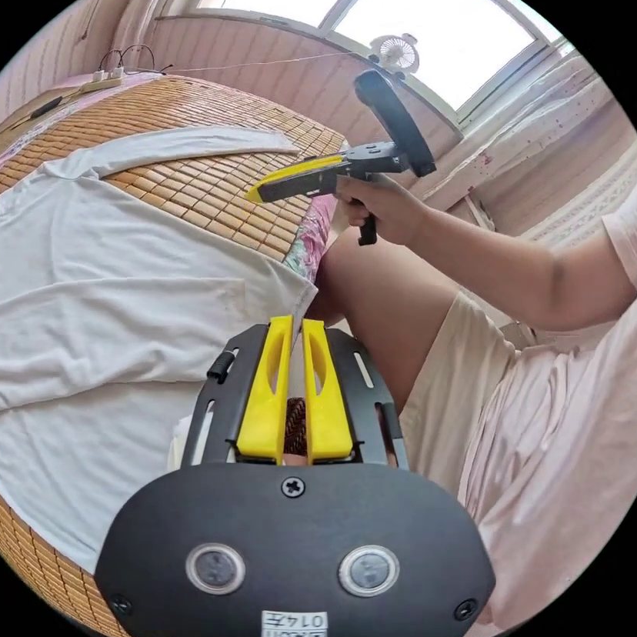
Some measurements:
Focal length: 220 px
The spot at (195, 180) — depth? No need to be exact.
11in
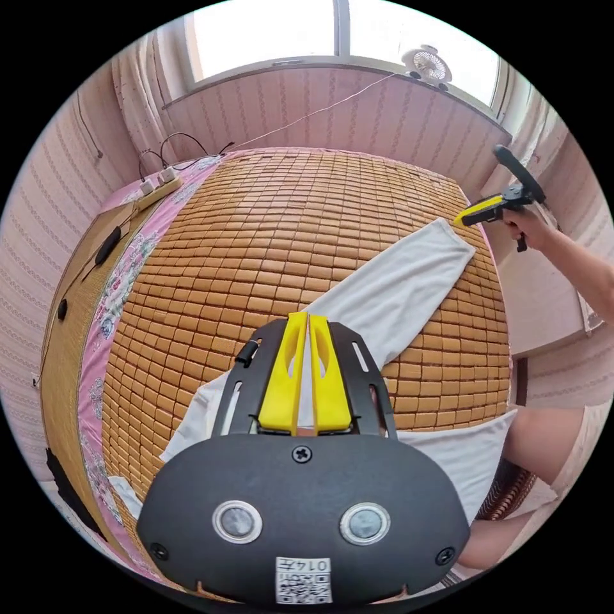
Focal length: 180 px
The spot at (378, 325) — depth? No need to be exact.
12in
